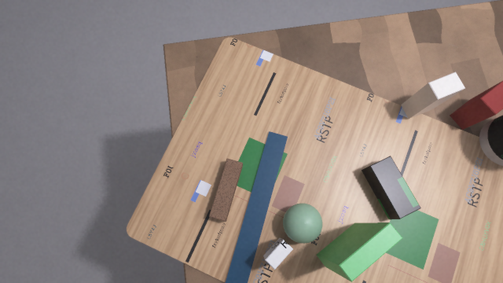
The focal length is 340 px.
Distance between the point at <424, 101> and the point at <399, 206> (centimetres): 12.0
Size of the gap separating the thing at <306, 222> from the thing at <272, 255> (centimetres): 0.7
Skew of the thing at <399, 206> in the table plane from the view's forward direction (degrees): 25
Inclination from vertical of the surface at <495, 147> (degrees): 0
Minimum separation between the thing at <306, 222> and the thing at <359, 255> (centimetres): 1.7
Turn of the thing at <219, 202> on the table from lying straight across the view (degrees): 74
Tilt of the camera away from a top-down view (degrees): 14
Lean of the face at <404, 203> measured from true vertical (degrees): 90
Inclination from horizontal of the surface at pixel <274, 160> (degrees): 0
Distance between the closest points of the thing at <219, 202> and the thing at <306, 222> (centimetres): 6.1
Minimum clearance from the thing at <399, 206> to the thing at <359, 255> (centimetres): 3.4
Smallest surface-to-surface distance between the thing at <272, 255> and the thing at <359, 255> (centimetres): 3.3
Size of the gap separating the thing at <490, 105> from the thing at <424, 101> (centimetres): 2.3
